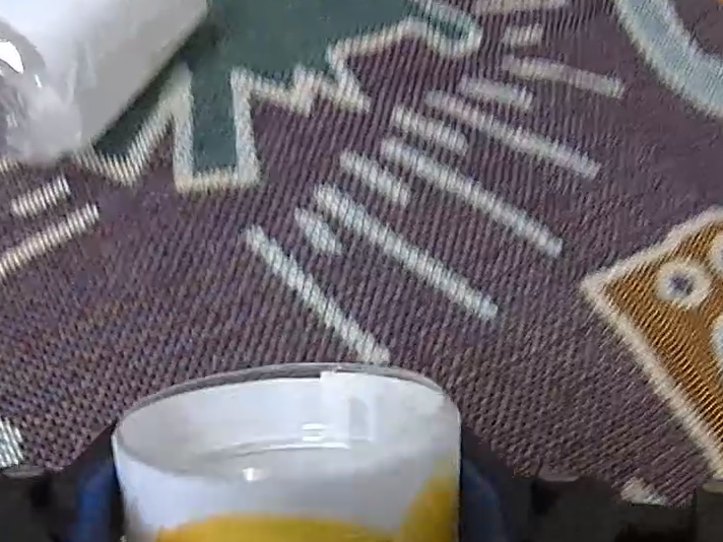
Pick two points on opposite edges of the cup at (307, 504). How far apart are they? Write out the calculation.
Physical size ≈ 5.1 cm
Opposite edges: (123, 507), (459, 503)
Size in the image = √((459 − 123)² + (507 − 503)²) = 336 px
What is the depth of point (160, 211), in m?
0.256
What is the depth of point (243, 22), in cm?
30.4
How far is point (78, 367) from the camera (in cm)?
22.6
